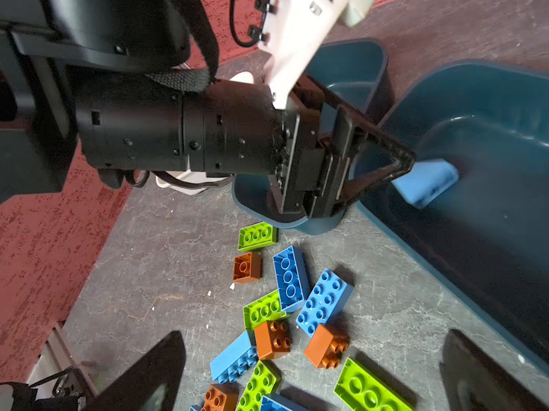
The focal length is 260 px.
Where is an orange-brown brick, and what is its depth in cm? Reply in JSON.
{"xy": [272, 340], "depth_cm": 28.1}
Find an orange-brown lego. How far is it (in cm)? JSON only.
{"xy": [330, 342], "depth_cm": 24.3}
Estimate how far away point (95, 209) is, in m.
0.698
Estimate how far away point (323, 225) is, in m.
0.300
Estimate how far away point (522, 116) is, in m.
0.233
